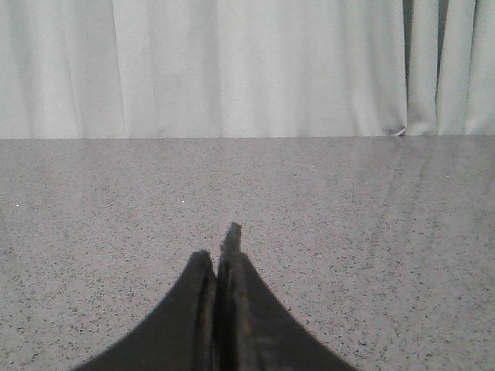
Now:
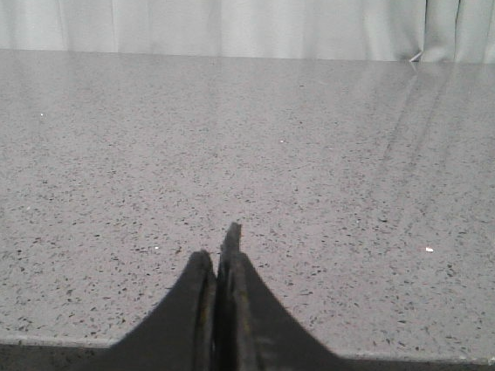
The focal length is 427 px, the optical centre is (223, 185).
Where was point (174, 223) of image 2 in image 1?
hidden
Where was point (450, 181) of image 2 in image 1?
[425, 291]
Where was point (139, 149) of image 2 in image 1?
[153, 264]
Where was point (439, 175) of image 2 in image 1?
[415, 284]
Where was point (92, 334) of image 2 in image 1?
out of view
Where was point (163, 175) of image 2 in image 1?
hidden
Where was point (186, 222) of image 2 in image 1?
hidden
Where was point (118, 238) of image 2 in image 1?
hidden
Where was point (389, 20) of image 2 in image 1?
[374, 101]
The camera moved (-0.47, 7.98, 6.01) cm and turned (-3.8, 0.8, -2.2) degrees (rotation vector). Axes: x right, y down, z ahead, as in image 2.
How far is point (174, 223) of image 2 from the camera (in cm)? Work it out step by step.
Match in image 1: hidden, so can't triangulate
Depth ≈ 27.5 cm
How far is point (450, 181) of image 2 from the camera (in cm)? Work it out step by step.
Match in image 1: (425, 291)
Lens distortion: small
Without the rotation = (425, 291) rotated by (3.8, -0.8, 2.2) degrees = (411, 268)
Shift in y = 268 - 181 = 87 px
Pixels from centre = 268 - 185 = 83 px
Depth = (focal length · move down - pixels from centre · move ahead) / shift = (427 · 7.98 - 83 · 6.01) / 87 = (3407.46 - 498.83) / 87 = 2908.63 / 87 = 33.4 cm
